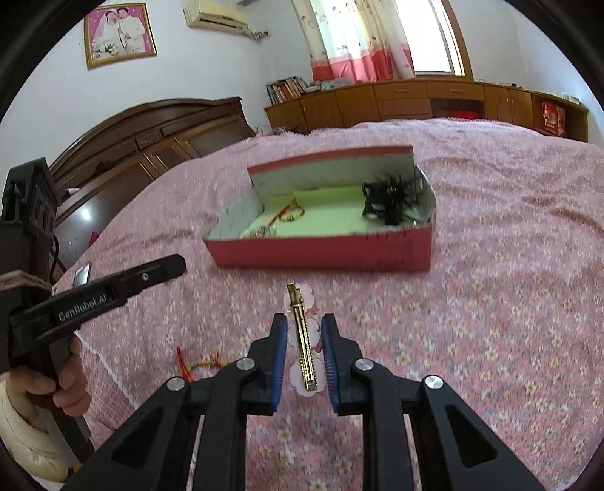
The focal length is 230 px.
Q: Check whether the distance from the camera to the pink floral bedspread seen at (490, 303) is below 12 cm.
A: No
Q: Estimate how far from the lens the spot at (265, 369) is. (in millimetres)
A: 75 mm
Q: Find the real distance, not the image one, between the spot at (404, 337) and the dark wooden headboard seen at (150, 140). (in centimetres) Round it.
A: 148 cm
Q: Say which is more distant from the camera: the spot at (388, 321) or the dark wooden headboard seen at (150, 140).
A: The dark wooden headboard seen at (150, 140)
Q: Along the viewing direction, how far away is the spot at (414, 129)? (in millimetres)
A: 764 mm
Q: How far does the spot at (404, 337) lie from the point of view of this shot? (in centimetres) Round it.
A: 16 cm
